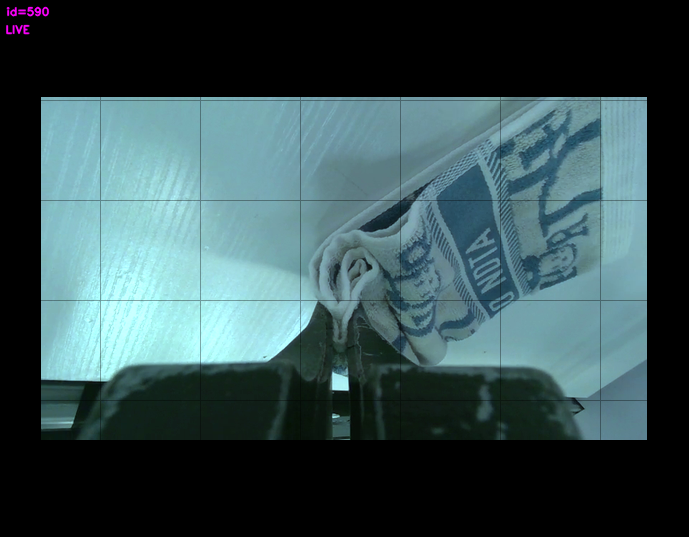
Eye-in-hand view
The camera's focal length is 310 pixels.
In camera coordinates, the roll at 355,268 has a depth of 5.1 inches.
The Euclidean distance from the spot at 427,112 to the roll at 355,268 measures 2.7 inches.
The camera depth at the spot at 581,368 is 18.5 inches.
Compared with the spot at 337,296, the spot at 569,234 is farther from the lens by 2.2 inches.
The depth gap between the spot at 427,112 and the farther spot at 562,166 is 1.0 inches.
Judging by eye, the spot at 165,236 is 4.7 inches from the camera.
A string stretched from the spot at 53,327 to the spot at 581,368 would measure 24.0 inches.
